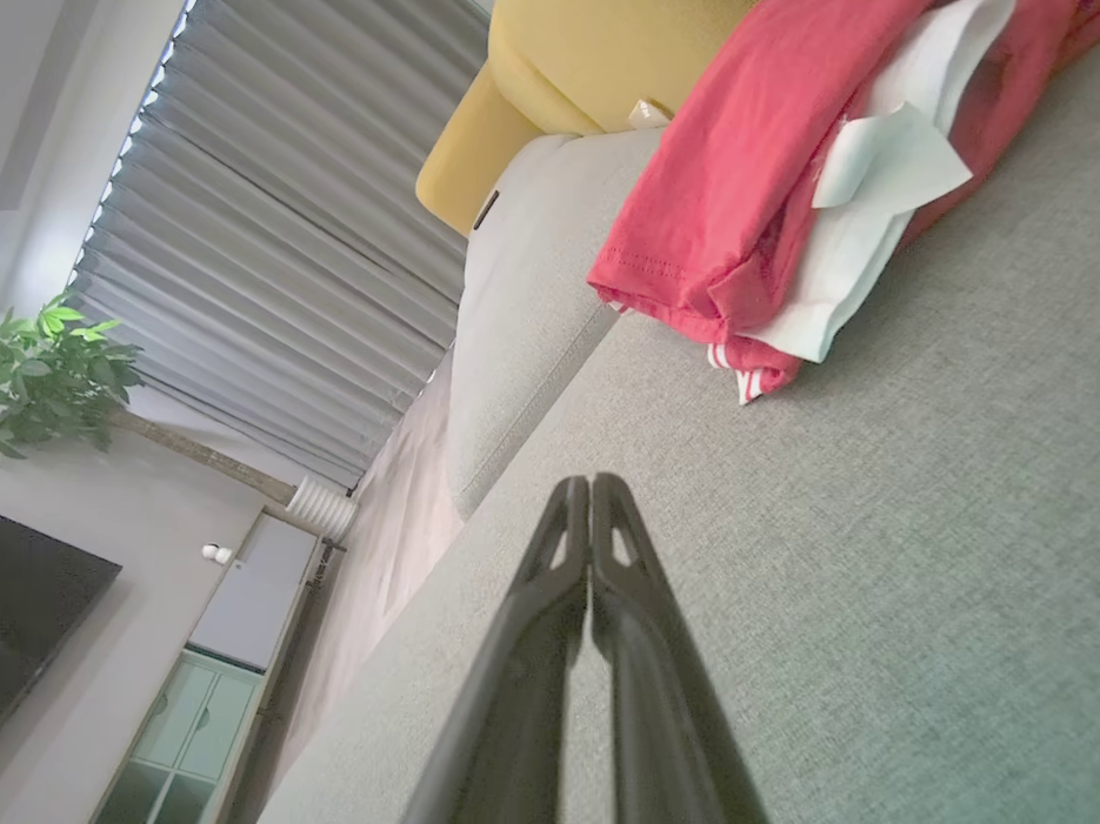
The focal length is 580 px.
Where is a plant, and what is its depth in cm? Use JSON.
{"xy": [52, 373], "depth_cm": 273.8}
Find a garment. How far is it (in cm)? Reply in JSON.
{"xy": [811, 28], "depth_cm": 21.1}
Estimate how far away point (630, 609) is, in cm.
7.3
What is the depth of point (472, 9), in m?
3.07
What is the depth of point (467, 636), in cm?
33.1
